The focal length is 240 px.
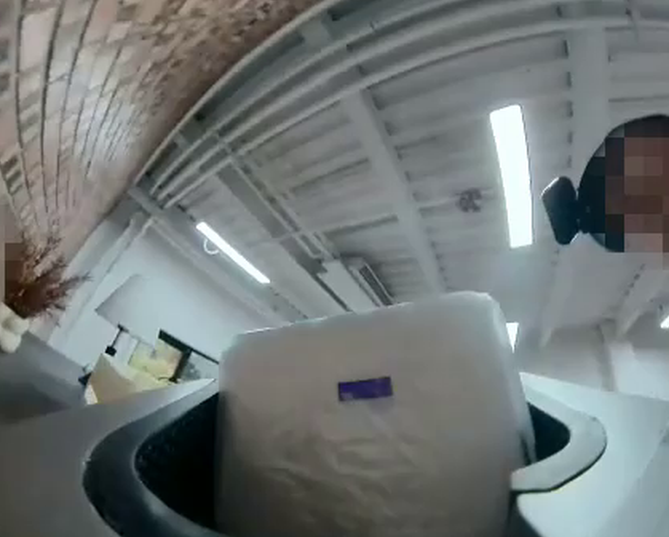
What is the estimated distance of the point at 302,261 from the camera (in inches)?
120.94

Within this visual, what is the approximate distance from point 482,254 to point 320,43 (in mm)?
2592

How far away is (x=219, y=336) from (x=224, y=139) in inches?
131.75

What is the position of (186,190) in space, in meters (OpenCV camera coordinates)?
(-1.605, -0.811, 2.302)

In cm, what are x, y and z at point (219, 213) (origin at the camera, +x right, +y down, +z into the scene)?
(-157.2, -73.5, 307.6)

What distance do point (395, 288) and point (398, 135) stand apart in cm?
228.1

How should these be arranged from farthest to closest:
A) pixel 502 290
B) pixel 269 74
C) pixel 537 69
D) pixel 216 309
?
pixel 216 309 → pixel 502 290 → pixel 269 74 → pixel 537 69

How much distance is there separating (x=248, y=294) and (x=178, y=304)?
1146 mm

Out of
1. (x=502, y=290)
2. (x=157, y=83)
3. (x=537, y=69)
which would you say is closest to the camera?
(x=157, y=83)

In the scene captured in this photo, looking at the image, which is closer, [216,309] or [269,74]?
[269,74]

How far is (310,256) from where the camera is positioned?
313.7 cm

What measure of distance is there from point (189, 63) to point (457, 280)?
3.344m

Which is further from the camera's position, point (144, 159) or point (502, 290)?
point (502, 290)

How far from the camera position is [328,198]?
2.473 meters

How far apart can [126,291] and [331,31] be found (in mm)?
1734

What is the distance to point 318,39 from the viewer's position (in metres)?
1.101

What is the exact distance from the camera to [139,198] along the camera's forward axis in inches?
94.52

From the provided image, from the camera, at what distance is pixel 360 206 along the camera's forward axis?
2455mm

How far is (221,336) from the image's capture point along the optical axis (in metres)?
3.962

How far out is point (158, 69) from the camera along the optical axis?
489 millimetres

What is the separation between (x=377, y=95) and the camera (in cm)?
151.6

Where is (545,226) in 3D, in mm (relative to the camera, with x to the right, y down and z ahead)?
(2168, -411, 1950)

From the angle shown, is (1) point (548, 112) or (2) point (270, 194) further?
(2) point (270, 194)
